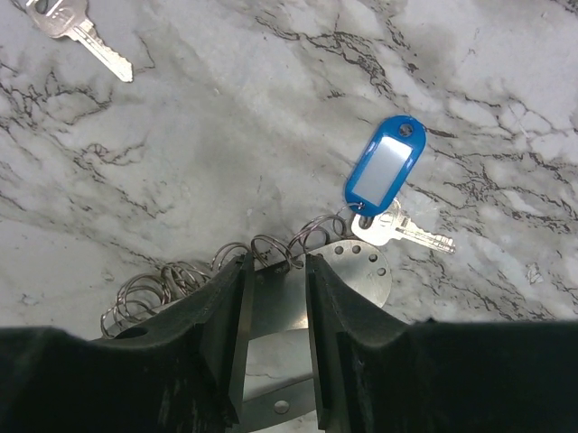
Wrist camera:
Q1. If objects were handed over in order from the top of the image to the bottom, which of the blue key @ 394,149 or the bare silver key blade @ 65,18 would be handed over first?
A1. The bare silver key blade.

Q2. Would pushing the bare silver key blade toward the gripper mean moving it rightward in the camera's view?
A2. Yes.

Q3. If this photo were rotated 180 degrees, which side of the bare silver key blade would the blue key @ 394,149 be on: left or right?
A3. Left.

